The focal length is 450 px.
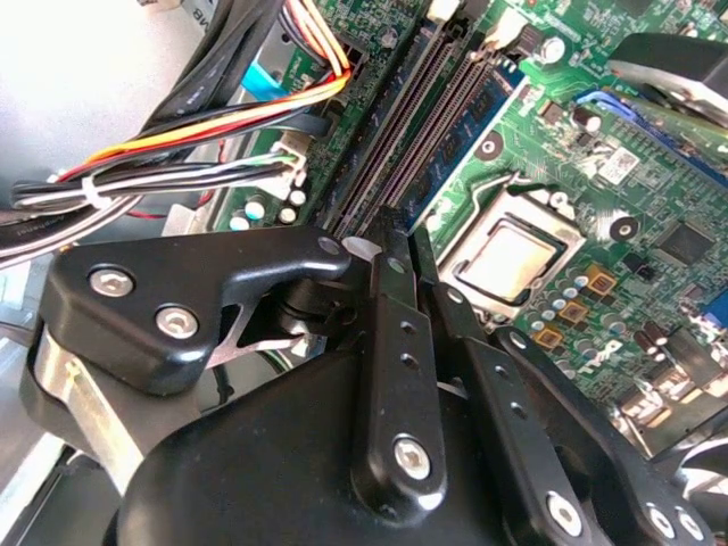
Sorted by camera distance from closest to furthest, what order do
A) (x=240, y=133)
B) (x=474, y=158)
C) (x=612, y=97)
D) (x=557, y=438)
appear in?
(x=557, y=438) < (x=240, y=133) < (x=612, y=97) < (x=474, y=158)

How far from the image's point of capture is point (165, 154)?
0.417 feet

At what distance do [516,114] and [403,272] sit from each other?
0.089 metres

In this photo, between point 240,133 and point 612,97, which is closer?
point 240,133

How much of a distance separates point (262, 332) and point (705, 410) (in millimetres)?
231

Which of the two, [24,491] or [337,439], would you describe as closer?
[337,439]

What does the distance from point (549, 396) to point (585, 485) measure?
0.065ft

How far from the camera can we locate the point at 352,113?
0.554 ft

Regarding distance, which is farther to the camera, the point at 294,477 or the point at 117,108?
the point at 117,108

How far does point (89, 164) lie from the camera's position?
126mm

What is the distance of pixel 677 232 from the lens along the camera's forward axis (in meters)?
0.196

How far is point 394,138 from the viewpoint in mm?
167

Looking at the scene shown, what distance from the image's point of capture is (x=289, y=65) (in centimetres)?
16.4

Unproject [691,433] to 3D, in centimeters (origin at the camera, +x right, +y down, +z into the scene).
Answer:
(14.2, 7.1, 19.3)

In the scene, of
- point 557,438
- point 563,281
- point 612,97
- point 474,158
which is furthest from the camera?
point 563,281

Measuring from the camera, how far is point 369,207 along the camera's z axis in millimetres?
183

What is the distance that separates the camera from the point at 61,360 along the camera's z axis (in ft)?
0.242

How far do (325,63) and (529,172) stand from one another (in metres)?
0.096

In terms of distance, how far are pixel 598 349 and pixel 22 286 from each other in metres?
0.260

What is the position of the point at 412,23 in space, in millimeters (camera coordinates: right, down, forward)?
(17, -83, 152)

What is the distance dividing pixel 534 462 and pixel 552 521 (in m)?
0.011

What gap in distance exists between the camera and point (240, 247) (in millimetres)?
100

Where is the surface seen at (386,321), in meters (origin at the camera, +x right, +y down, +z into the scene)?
(0.005, 0.011, 0.095)
